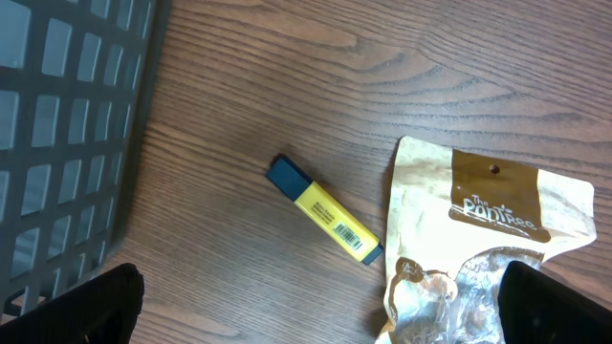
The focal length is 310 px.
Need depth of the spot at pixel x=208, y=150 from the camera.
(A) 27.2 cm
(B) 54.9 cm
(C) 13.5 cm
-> (A) 27.2 cm
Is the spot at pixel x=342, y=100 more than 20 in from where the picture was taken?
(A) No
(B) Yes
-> (A) No
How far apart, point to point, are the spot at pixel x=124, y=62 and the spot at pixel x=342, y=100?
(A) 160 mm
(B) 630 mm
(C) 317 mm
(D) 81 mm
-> (A) 160 mm
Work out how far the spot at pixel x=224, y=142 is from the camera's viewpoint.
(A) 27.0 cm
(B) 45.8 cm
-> (A) 27.0 cm
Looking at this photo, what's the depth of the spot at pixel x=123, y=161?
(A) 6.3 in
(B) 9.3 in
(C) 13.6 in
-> (B) 9.3 in
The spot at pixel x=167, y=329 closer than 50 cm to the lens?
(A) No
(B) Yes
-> (B) Yes
